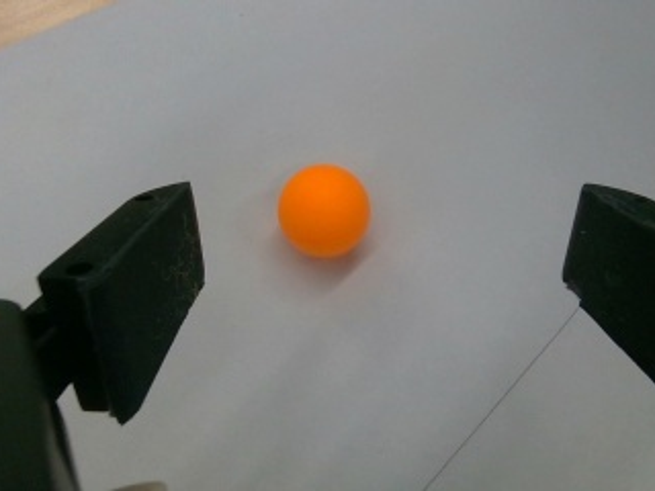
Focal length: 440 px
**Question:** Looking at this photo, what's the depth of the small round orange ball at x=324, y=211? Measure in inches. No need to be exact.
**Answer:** about 7 in

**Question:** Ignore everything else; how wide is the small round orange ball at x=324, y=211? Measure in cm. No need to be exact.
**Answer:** about 4 cm

